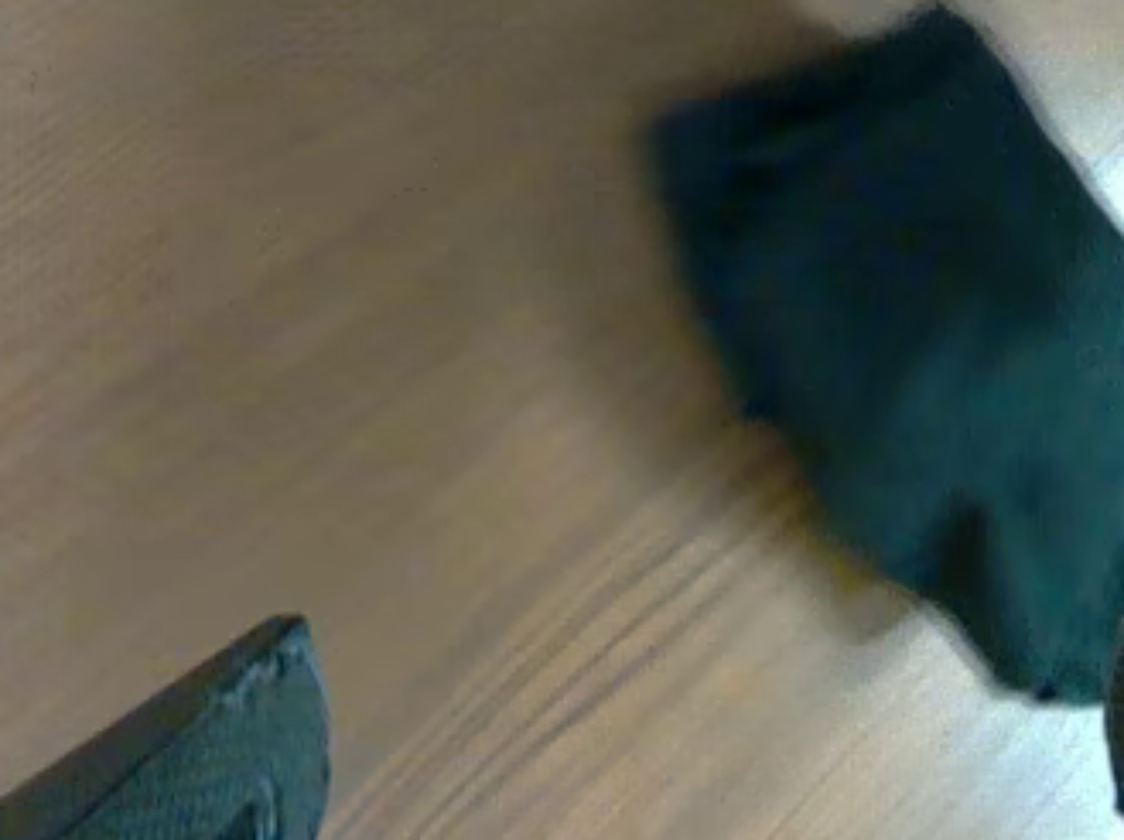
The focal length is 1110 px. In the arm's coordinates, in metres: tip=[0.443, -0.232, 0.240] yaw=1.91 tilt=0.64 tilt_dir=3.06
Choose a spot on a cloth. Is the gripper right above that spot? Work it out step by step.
Cloth: at (1006, 397)
Where the gripper would land: (472, 484)
Error right in the image ≈ 0.155 m
Error up in the image ≈ 0.029 m
Image right, in the arm's axes = (cos(yaw), sin(yaw)) = (cos(1.91), sin(1.91)) = (-0.333, 0.943)
Image up, in the arm's axes = (-sin(yaw), cos(yaw)) = (-0.943, -0.333)
Move = error right · image right + error up · image up = 0.155 · (-0.333, 0.943) + 0.029 · (-0.943, -0.333) = (-0.079, 0.137) m
Target = tip + move = (0.443, -0.232) + (-0.079, 0.137) = (0.364, -0.095) m
Length of the move = √((-0.079)² + 0.137²) = 0.158 m
Lined up (within 0.02 m)? 0.158 ≥ 0.02, so no
